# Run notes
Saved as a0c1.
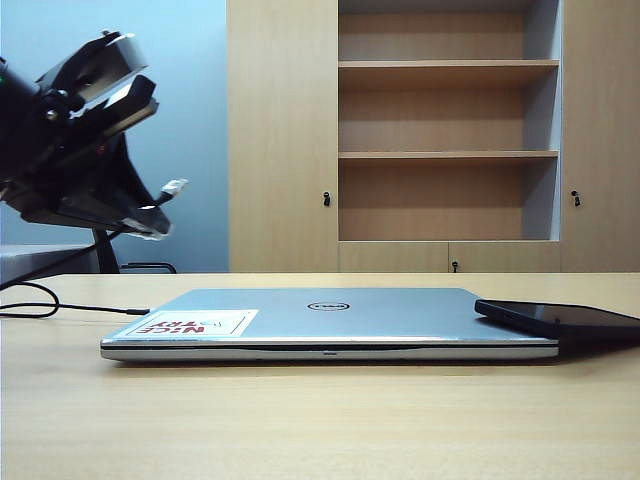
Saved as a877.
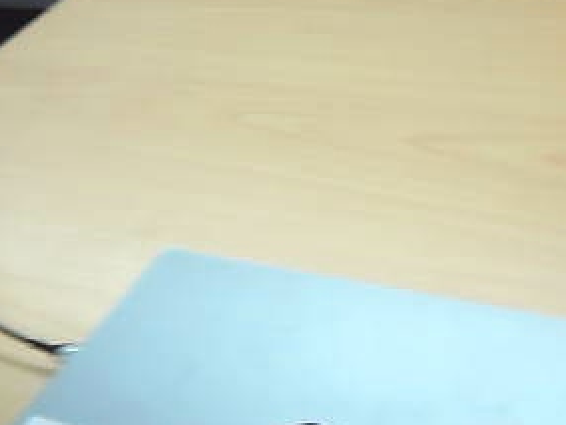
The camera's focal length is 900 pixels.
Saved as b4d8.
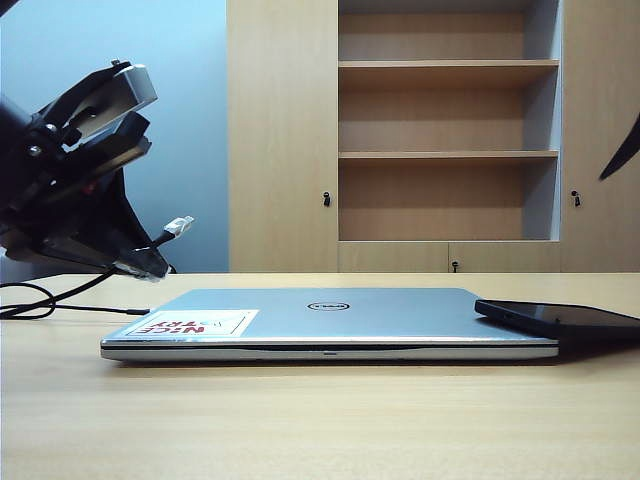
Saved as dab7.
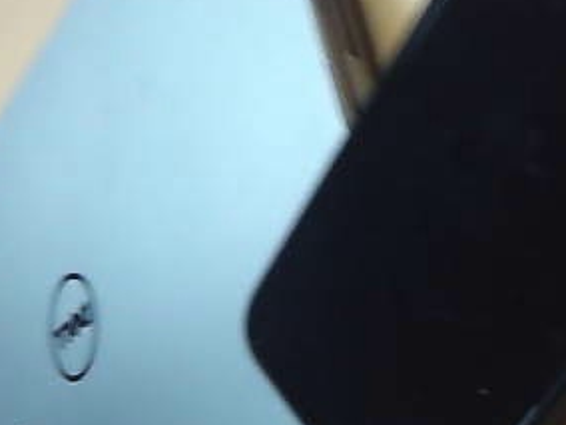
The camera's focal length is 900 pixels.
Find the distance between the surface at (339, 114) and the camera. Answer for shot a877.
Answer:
Somewhere near 0.675m.
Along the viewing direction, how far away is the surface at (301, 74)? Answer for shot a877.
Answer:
It's 0.735m away.
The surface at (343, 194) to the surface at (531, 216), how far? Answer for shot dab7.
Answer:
Close to 0.050m.
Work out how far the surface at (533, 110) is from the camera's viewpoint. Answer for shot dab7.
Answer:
The camera is 0.180m from the surface at (533, 110).
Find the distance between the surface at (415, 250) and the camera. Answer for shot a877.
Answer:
0.535m or so.
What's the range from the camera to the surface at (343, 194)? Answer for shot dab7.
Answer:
Its depth is about 0.211m.
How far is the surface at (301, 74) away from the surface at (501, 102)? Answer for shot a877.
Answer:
Around 0.173m, point to point.
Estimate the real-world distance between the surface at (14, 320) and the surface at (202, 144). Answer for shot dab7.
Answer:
Somewhere around 0.151m.
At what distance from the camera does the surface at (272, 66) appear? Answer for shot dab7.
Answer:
Roughly 0.253m from the viewpoint.
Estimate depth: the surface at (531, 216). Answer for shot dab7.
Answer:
It's roughly 0.177m from the lens.
